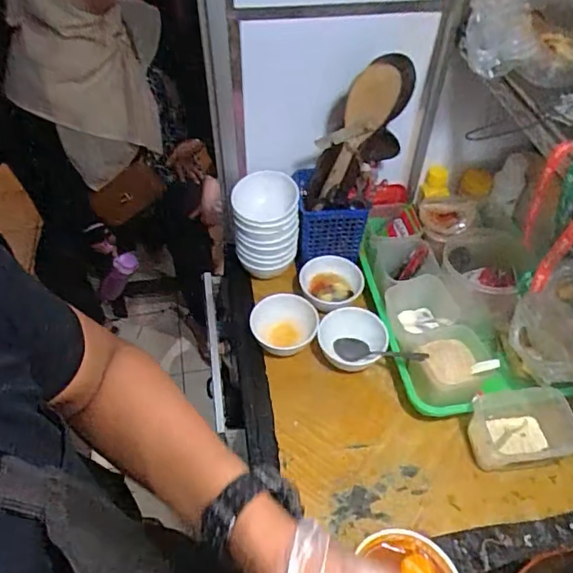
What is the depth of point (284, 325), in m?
0.69
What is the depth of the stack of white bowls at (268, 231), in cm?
74.7
